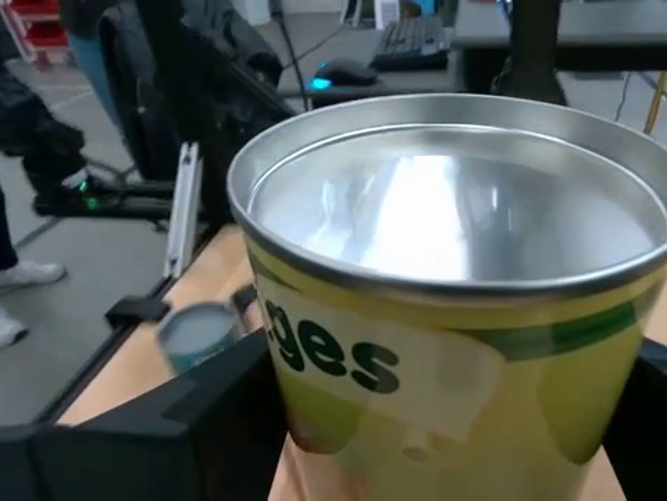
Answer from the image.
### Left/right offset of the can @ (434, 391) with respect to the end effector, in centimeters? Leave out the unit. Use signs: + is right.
-0.6

